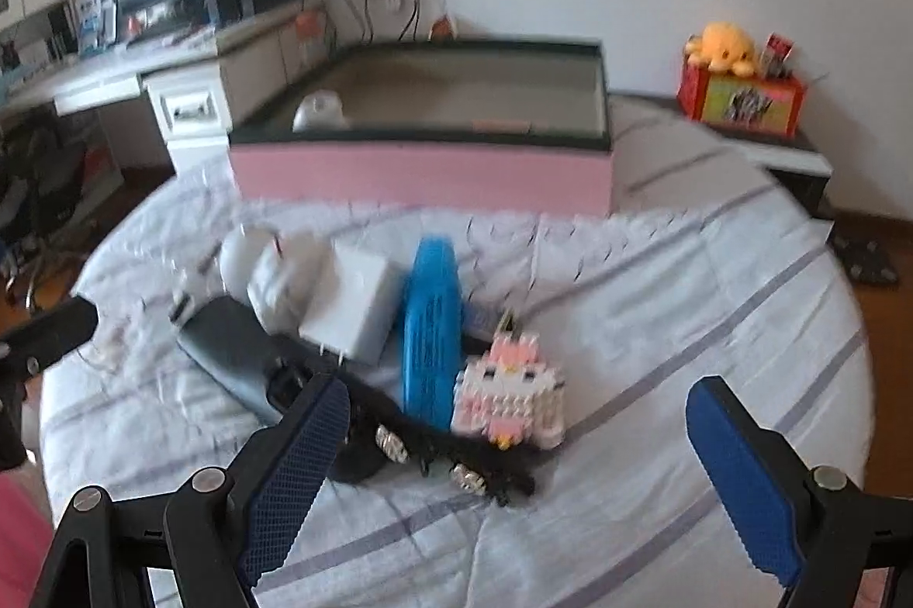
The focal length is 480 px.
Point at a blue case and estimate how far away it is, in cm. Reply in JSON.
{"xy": [431, 325], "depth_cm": 20.4}
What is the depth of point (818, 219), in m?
1.082
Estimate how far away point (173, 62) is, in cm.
86.0
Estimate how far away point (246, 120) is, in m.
0.320
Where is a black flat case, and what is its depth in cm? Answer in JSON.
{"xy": [237, 352], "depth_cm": 20.0}
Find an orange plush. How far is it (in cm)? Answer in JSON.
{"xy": [726, 45], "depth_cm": 103.3}
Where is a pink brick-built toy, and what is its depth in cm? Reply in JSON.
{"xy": [513, 391], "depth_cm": 17.5}
